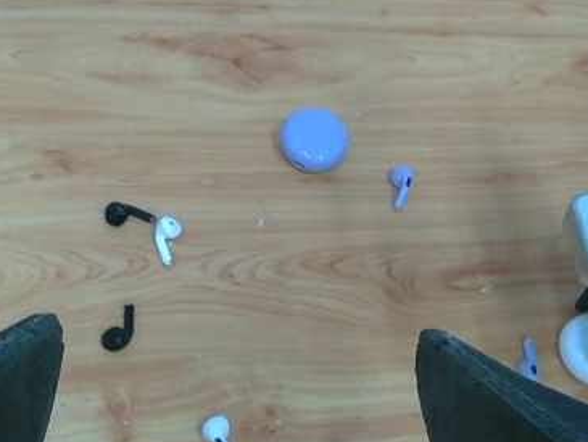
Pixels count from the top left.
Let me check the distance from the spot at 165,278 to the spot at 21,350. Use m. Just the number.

0.289

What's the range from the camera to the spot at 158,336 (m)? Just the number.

0.387

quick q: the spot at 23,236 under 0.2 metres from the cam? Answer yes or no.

no

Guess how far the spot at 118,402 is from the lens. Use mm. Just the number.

363

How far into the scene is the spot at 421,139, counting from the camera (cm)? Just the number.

50.3

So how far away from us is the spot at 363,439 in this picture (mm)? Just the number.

386

